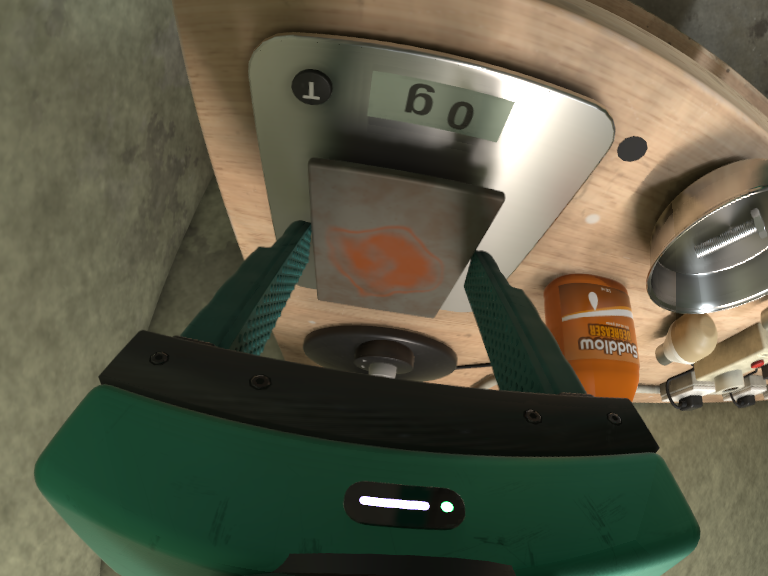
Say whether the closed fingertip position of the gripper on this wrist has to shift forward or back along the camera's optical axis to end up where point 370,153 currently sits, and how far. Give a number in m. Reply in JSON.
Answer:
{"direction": "back", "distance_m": 0.034}

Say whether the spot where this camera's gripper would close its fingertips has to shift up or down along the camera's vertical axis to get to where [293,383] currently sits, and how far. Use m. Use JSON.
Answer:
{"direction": "down", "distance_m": 0.038}

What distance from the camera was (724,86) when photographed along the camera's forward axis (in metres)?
0.13

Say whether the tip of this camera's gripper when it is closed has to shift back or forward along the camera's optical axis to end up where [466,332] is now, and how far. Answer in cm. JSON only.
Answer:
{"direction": "forward", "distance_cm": 19.8}

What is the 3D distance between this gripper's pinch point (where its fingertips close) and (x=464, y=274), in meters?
0.08

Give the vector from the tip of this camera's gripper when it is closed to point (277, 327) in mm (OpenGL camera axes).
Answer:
(-140, -69, -256)

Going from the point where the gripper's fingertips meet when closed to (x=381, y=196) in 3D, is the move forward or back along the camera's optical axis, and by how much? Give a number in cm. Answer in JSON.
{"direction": "back", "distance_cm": 4.1}

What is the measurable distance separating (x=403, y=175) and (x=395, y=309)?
13.4 cm

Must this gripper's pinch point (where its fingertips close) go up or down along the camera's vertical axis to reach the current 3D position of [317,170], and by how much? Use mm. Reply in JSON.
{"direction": "up", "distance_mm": 33}

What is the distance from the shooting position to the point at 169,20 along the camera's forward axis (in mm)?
449

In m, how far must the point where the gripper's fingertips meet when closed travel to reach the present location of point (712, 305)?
0.26

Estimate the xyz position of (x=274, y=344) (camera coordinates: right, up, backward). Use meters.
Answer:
(-0.202, -0.104, -0.662)

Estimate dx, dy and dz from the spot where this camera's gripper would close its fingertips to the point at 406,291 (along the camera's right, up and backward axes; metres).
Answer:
(0.011, -0.021, -0.039)

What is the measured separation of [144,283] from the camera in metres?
0.60

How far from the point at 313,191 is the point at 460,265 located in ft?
0.31

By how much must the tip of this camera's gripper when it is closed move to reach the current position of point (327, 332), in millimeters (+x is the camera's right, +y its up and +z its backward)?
(-69, -70, -218)

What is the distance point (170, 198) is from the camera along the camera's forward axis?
0.65 metres

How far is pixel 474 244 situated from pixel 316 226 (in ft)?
0.28

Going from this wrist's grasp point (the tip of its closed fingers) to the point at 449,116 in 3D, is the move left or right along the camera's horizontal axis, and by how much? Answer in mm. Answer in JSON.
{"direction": "right", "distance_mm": 25}

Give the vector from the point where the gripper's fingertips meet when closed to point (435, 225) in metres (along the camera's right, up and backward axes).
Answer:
(0.022, 0.012, 0.027)
